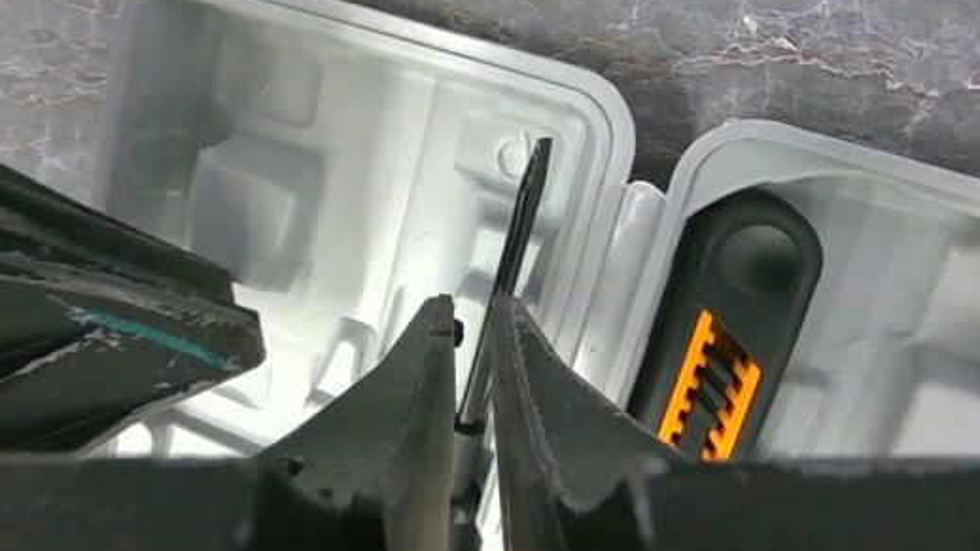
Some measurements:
For the black-and-orange knife at (723, 311) to have a smaller x coordinate than the black-shafted screwdriver at (517, 222), which way must the x-axis increase across the image: left or right?
Answer: Left.
Would the black-and-orange knife at (723, 311) have to move leftward in the picture to reach its centre?
Answer: Yes.
